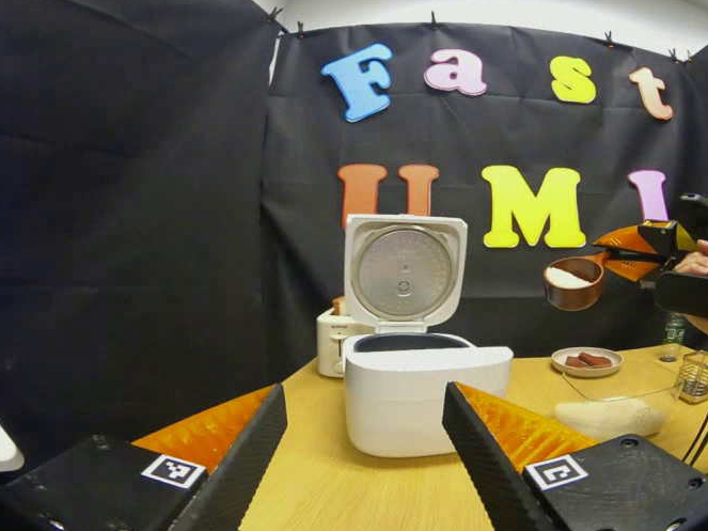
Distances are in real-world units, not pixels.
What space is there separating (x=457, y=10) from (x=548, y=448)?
1.58 metres

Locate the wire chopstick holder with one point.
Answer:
(698,375)

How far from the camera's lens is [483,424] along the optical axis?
10.6cm

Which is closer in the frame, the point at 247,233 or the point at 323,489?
the point at 323,489

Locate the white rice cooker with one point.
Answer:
(425,395)

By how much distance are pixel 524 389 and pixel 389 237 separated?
442 mm

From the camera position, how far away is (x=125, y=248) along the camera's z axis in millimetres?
647

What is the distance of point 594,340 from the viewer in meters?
0.85

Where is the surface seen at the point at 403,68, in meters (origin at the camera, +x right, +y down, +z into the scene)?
(0.156, -0.752, 0.967)

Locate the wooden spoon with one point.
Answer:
(573,283)

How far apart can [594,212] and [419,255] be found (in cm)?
67.5

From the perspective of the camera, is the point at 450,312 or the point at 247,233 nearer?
the point at 450,312

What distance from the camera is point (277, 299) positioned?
1.04 meters

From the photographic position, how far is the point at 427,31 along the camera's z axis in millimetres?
942

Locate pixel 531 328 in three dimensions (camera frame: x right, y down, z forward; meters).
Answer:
(0.517, 0.221, 0.895)

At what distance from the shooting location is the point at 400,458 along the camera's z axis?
0.39 m

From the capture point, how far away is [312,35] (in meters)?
1.02

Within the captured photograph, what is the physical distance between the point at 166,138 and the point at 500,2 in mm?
1396

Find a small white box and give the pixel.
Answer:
[335, 342]

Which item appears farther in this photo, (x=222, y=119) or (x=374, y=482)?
(x=222, y=119)

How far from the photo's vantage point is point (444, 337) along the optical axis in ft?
1.94

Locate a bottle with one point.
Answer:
[671,331]
